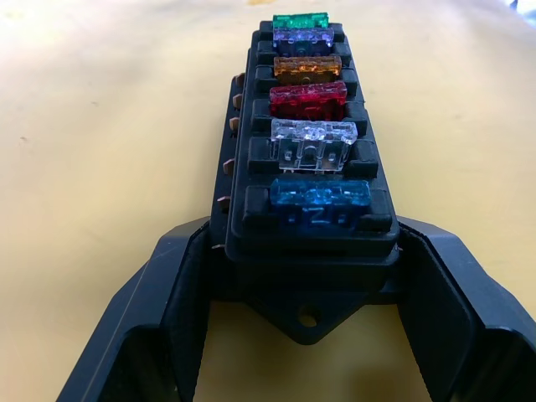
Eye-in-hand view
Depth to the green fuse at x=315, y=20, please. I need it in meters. Looks like 0.129 m.
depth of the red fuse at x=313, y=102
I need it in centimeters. Somewhere near 10.1 cm.
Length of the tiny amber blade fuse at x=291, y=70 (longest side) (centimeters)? Best guess, 2.2 cm.
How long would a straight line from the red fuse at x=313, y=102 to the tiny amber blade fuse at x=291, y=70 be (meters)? Roughly 0.016 m.
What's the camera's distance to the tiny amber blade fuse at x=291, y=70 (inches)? Roughly 4.3 in.
